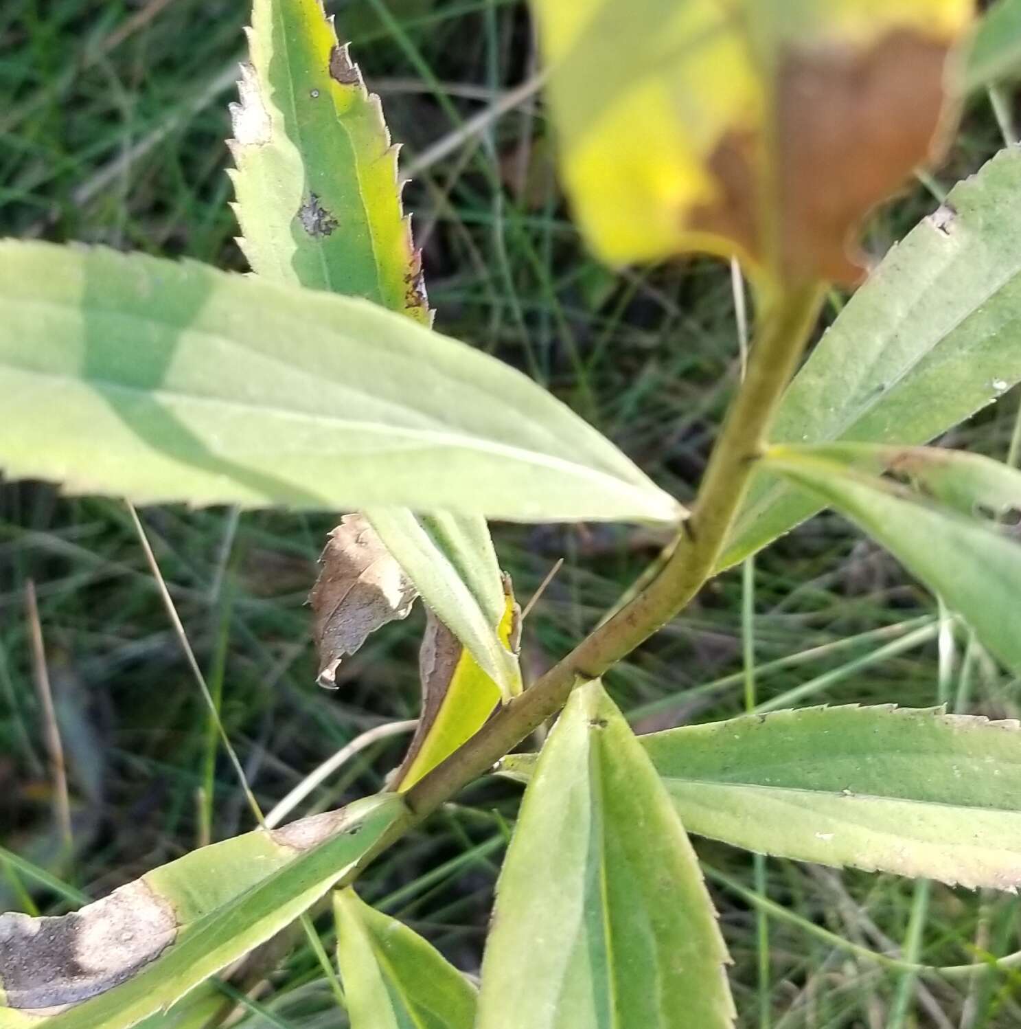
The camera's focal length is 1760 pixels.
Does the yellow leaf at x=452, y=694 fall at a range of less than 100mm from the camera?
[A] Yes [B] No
B
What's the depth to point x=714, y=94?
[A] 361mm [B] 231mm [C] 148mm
C
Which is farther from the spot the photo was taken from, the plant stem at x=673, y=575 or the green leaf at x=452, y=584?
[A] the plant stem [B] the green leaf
B
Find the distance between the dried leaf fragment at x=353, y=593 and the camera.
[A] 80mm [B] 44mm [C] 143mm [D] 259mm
D
